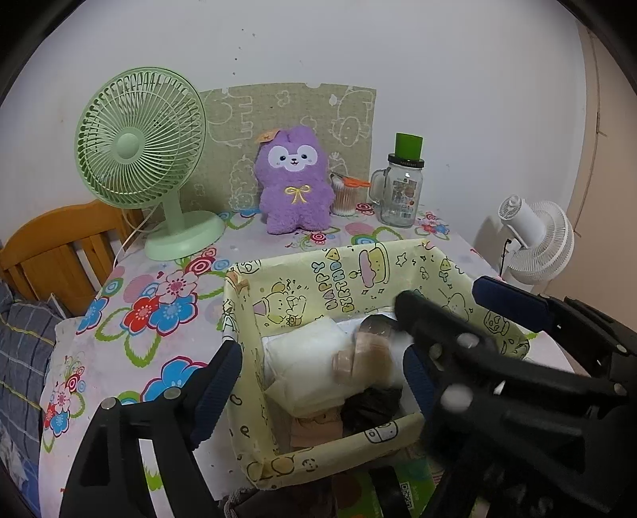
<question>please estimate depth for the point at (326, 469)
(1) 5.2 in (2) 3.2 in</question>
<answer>2</answer>
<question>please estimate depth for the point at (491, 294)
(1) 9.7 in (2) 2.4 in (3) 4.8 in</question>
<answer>3</answer>
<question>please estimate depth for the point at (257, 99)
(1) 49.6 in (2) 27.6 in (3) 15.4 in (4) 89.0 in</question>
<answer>3</answer>
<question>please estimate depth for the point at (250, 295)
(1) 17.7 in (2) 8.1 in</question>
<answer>2</answer>
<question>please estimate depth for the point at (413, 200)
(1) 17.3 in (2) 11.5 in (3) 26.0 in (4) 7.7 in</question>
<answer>1</answer>
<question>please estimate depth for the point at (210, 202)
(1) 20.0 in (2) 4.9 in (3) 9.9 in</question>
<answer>1</answer>
